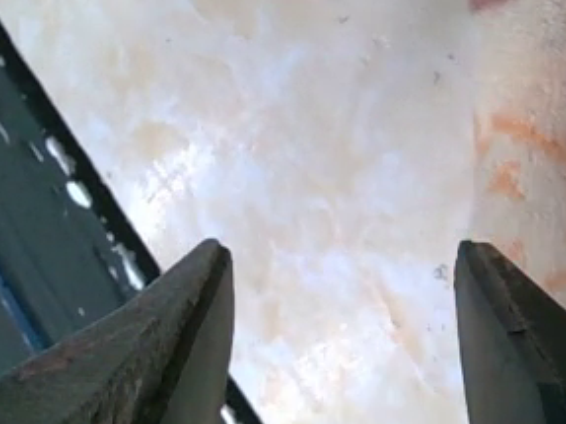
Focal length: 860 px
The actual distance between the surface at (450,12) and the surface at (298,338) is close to 4 inches.
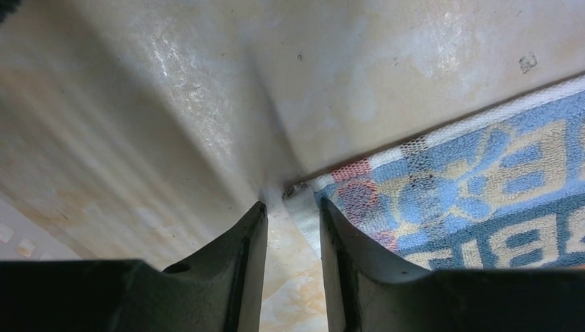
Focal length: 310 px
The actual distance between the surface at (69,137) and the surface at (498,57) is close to 7 inches.
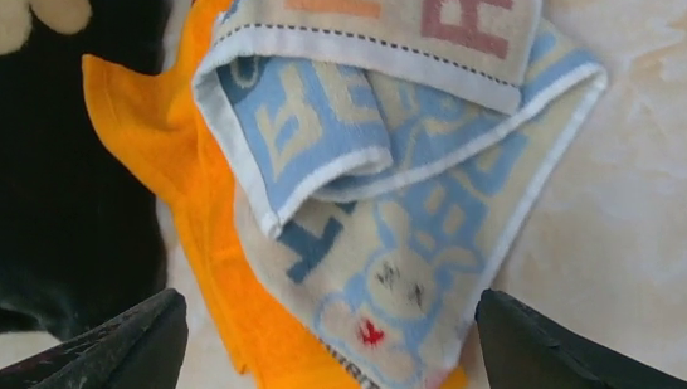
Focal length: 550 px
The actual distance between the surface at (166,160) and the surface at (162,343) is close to 10 inches.
